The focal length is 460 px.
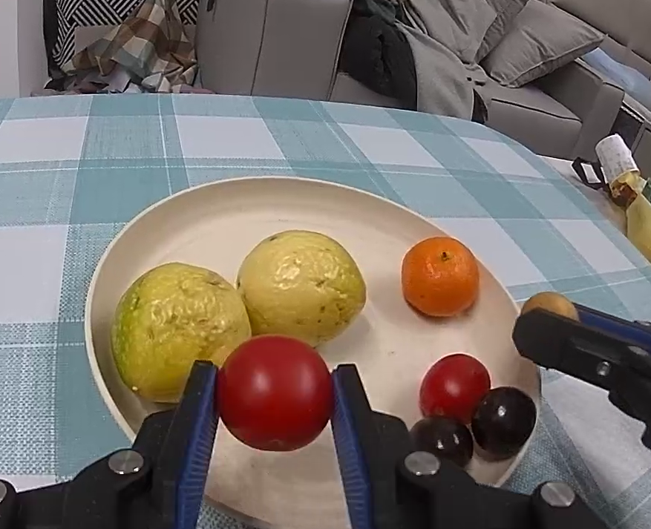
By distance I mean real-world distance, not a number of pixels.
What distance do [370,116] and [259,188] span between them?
24.4cm

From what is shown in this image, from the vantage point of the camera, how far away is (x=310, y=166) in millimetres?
332

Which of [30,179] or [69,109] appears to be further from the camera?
[69,109]

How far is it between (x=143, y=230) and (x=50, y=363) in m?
0.074

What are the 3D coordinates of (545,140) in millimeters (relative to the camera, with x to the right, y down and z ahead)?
(693, -377, 1271)

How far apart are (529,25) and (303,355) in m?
1.497

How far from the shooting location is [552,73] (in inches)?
54.01

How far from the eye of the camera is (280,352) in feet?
0.369

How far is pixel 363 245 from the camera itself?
0.837 ft

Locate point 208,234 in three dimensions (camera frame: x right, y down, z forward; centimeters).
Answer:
(-5.8, -1.5, 22.5)

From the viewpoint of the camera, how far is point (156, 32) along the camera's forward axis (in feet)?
3.895

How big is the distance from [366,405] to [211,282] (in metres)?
0.070

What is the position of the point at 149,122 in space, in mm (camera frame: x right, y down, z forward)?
(-137, -113, 331)

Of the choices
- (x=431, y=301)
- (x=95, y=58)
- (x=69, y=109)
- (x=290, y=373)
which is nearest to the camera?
(x=290, y=373)

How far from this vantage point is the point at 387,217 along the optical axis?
0.849ft

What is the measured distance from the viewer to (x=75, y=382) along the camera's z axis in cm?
15.4

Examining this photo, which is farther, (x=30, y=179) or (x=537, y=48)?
(x=537, y=48)

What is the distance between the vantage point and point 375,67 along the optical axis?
2.955ft

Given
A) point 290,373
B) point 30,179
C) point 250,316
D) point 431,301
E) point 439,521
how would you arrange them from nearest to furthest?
1. point 439,521
2. point 290,373
3. point 250,316
4. point 431,301
5. point 30,179

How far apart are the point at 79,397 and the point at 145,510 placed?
10.2cm

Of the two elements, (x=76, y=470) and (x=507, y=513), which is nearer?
(x=507, y=513)

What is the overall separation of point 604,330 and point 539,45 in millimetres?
1417

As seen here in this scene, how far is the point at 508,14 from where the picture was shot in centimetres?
116.5
